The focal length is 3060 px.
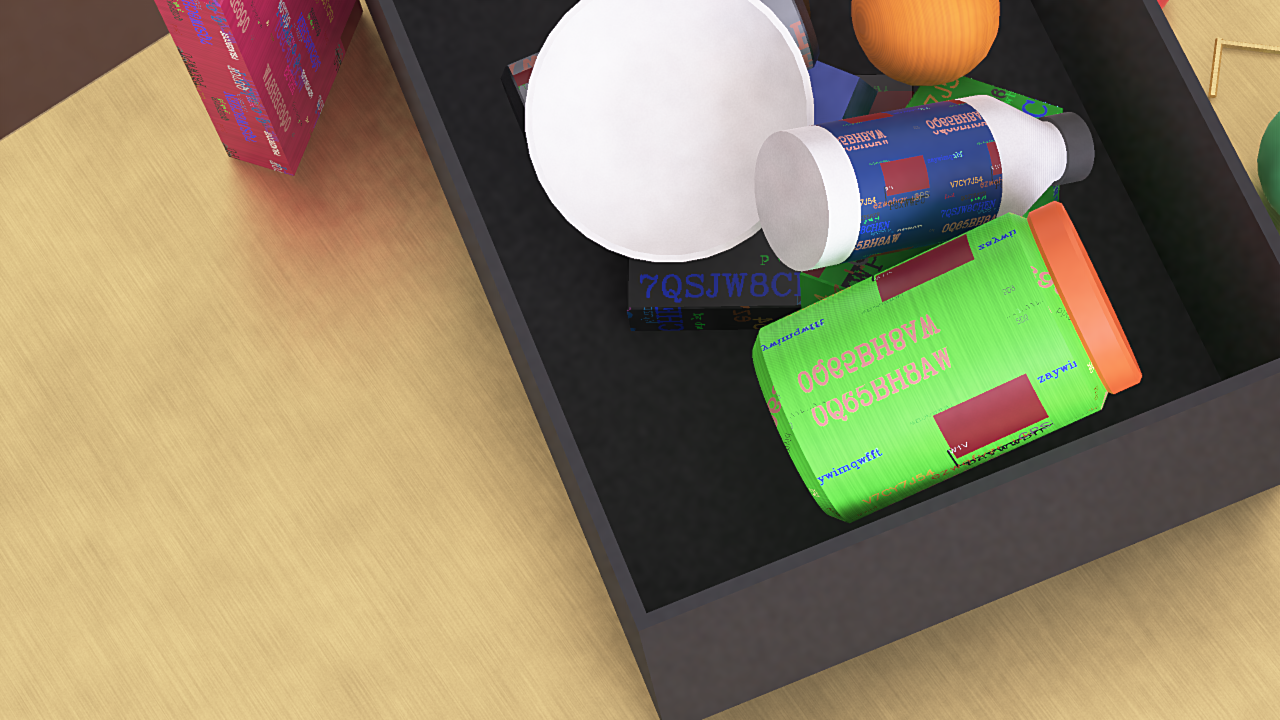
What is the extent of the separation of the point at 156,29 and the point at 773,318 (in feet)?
2.898

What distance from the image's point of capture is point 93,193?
4.819 ft

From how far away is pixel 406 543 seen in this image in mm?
1396

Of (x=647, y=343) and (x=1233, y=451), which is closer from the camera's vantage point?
(x=1233, y=451)

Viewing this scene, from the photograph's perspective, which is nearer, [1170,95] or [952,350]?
[952,350]

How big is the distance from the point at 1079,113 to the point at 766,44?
21.0 cm

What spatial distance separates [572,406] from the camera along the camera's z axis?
1.410m

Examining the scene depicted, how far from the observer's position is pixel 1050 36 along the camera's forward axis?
1455 millimetres

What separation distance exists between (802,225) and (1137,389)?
231mm

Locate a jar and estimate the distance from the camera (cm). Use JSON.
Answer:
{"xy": [943, 362], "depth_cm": 119.3}

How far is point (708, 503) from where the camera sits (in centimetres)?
138.9

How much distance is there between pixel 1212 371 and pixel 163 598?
1.602ft

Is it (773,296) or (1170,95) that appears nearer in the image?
(1170,95)

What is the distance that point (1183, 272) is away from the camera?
1.384 meters

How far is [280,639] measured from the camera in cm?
138.4

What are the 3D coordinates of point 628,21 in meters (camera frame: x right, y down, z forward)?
(-0.005, -0.145, 1.315)

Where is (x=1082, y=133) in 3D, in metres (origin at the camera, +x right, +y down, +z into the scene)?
(0.187, -0.096, 1.296)

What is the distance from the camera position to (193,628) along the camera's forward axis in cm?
138.9
